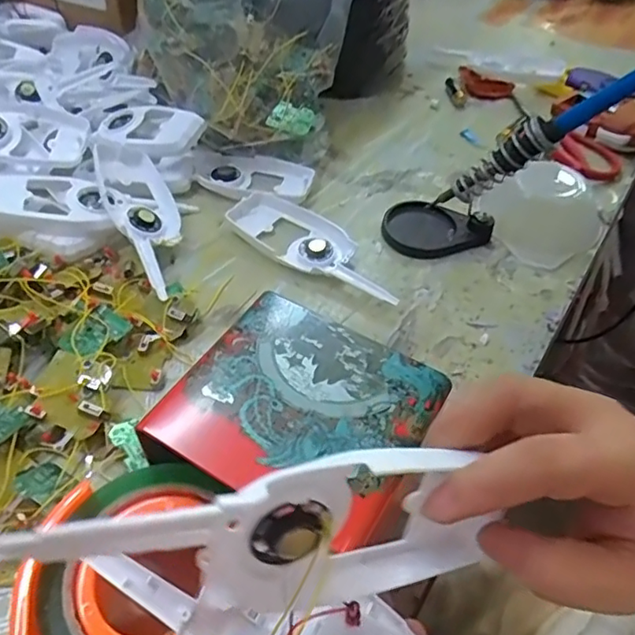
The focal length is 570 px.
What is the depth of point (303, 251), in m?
0.474
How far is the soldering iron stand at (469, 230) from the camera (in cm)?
46.9
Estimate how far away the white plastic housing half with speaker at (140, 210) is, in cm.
48.1
